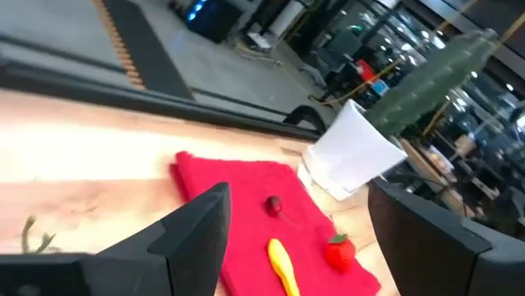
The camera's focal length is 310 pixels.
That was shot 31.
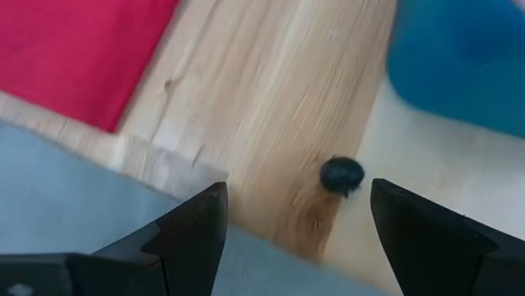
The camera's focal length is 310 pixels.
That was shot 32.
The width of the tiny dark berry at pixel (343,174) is 1.6 centimetres.
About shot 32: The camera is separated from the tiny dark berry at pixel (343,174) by 11.5 centimetres.
